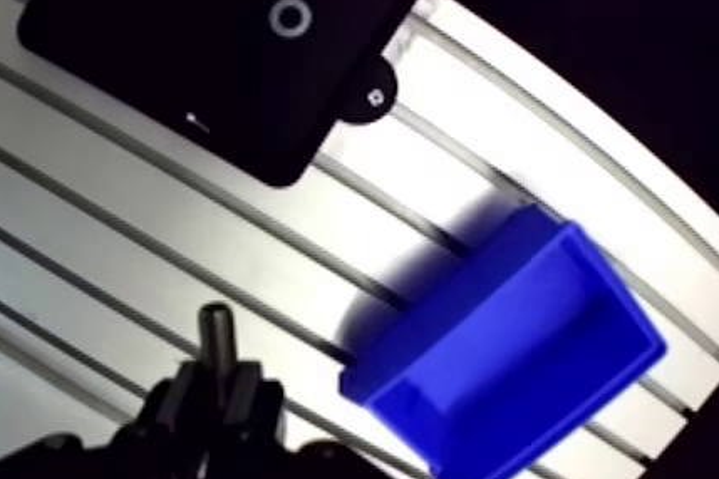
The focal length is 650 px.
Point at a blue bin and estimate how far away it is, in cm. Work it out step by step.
Pixel: (520, 350)
Edge pixels: (436, 280), (567, 433)
Size in pixels = √((567 - 436)² + (433 - 280)²) = 201 px
Physical size ≈ 12.1 cm
Distance = focal length · physical size / size in pixels = 650 · 12.1 / 201 = 39.1 cm
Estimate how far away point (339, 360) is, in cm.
42.0
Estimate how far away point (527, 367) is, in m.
0.41
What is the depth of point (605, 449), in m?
0.44
